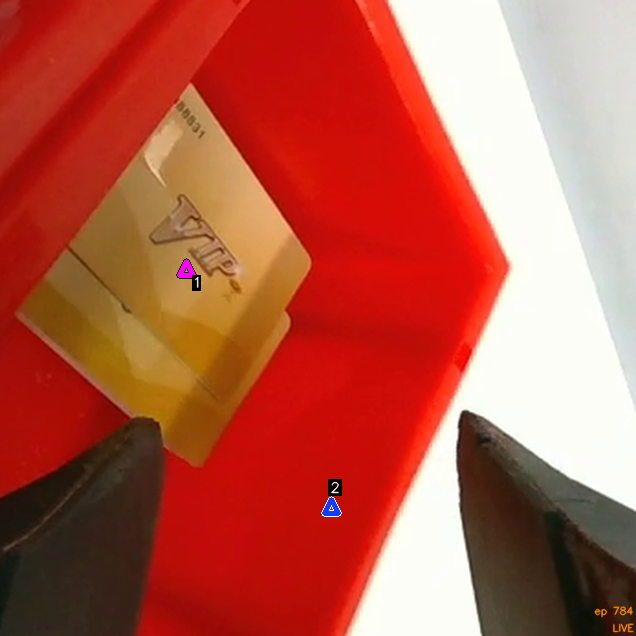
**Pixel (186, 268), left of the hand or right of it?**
Left

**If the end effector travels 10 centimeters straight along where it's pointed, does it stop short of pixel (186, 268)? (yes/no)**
No

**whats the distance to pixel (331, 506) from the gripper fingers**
~3.6 centimeters

